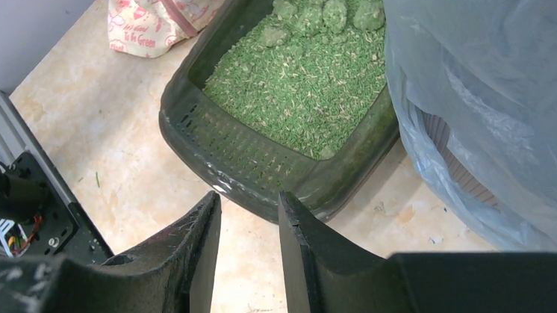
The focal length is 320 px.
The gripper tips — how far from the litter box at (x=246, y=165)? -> 0.180 meters.
